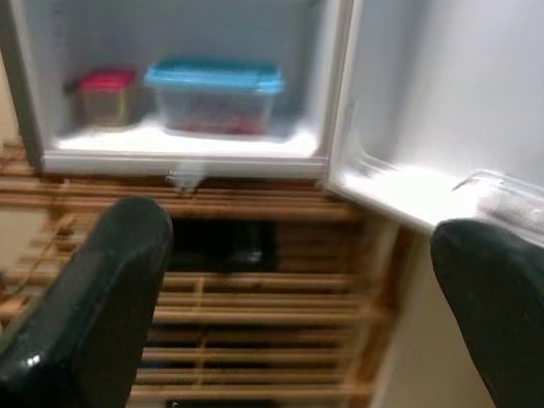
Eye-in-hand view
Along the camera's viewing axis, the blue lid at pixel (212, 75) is 57.4 cm out.
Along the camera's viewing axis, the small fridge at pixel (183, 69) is 58.9 cm out.
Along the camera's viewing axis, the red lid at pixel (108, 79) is 57.8 cm out.
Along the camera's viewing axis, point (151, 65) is 63.7 cm out.
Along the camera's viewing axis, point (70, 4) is 54.9 cm out.
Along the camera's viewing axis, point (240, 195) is 54.8 cm out.
